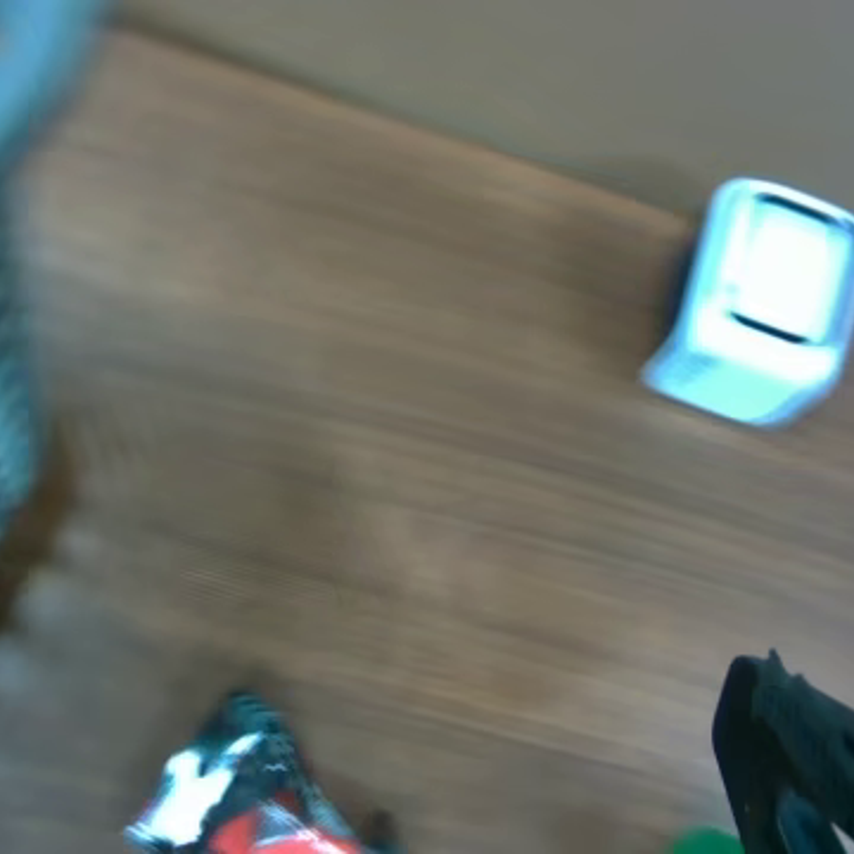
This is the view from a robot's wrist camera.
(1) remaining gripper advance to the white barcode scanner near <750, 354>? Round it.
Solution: 14 in
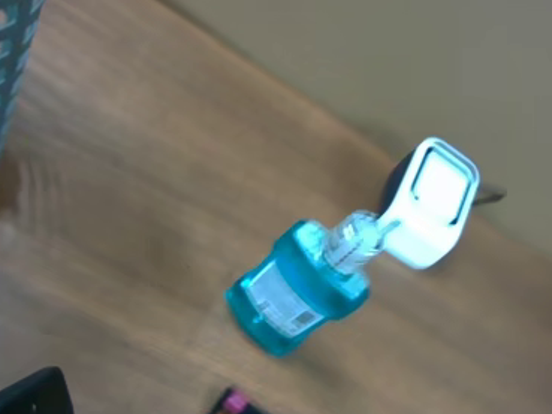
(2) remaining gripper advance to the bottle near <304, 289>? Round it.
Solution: 9 in
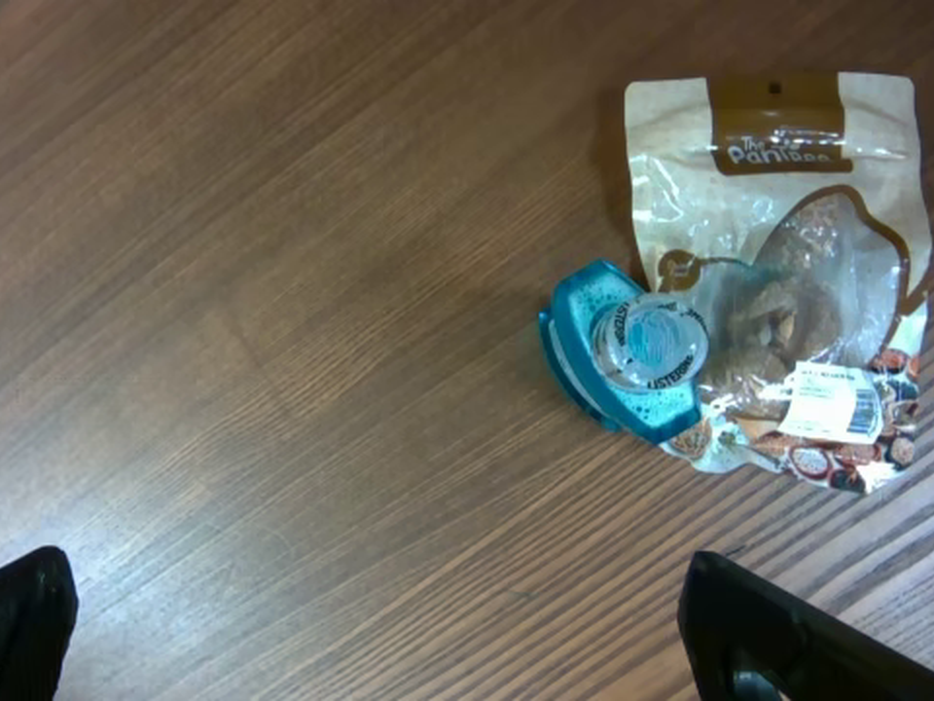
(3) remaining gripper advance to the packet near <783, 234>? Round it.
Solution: 10 in
